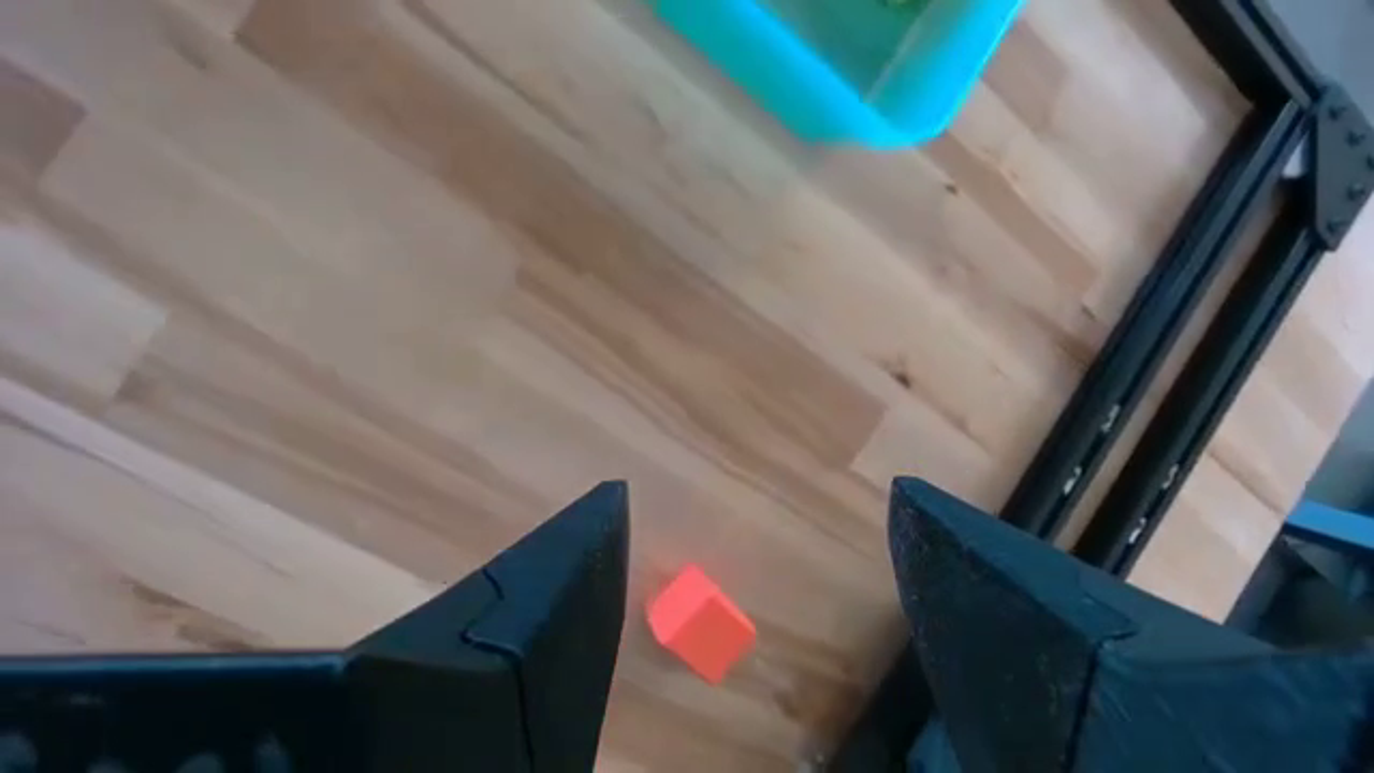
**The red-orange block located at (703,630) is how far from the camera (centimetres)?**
around 28.3 centimetres

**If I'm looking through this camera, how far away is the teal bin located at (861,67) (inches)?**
around 11.8 inches

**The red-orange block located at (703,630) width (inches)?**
around 1.6 inches

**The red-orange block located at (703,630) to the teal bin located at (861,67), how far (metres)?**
around 0.247 metres

